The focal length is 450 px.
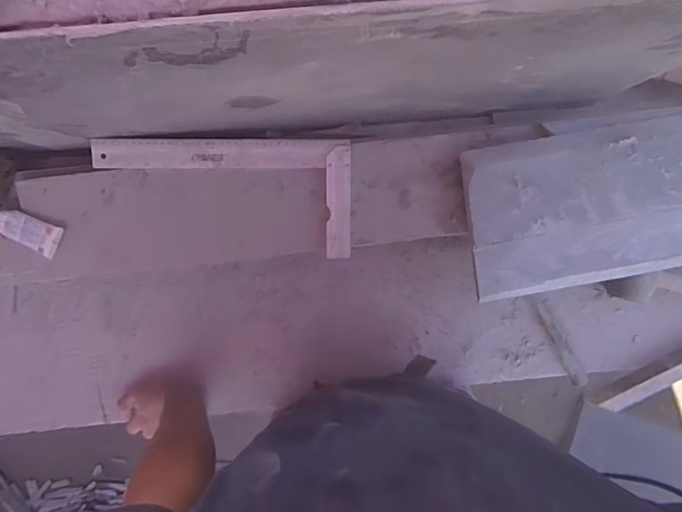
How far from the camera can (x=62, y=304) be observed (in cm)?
74.2

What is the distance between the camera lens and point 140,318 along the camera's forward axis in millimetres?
739

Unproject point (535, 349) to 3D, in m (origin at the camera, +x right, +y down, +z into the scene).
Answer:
(0.332, 0.160, 0.770)

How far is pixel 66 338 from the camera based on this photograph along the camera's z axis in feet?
2.48

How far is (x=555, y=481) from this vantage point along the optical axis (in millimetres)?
270

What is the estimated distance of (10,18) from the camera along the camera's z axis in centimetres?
32.3

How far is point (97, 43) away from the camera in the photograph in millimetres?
319

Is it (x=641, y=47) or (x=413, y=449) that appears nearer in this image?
(x=413, y=449)

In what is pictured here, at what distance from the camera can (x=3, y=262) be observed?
2.155 feet

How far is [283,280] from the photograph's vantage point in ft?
2.44

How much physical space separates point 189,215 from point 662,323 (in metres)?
0.80

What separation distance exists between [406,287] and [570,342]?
29.6cm

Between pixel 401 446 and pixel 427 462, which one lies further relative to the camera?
pixel 401 446

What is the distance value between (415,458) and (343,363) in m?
0.46

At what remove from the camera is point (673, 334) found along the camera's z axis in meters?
0.77

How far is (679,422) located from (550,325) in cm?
135.9

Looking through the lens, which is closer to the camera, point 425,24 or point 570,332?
point 425,24

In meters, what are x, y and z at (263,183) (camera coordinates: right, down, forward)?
(-0.110, -0.103, 0.637)

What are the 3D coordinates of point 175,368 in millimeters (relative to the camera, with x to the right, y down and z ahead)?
(-275, 188, 751)

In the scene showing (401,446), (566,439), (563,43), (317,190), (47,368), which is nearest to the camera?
(401,446)

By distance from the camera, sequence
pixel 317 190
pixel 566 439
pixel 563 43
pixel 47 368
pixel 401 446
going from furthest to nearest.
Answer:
pixel 566 439, pixel 47 368, pixel 317 190, pixel 563 43, pixel 401 446

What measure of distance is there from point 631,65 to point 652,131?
0.543 ft

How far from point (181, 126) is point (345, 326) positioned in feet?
1.30
